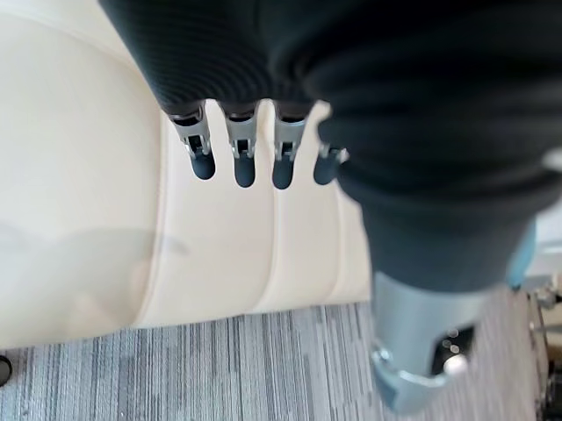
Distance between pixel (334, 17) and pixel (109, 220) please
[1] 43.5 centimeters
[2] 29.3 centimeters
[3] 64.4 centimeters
[2]
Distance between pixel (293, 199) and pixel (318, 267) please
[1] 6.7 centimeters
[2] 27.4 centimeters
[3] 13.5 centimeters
[3]
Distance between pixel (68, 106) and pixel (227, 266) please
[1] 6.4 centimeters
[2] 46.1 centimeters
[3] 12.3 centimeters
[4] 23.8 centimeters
[4]
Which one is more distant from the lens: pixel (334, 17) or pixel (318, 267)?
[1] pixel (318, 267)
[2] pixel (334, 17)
[1]
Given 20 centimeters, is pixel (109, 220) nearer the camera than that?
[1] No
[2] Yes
[1]
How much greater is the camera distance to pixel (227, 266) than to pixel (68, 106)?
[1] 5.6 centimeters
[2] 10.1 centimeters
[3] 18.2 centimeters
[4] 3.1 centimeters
[2]
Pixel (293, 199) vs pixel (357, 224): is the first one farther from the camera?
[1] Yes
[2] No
[2]
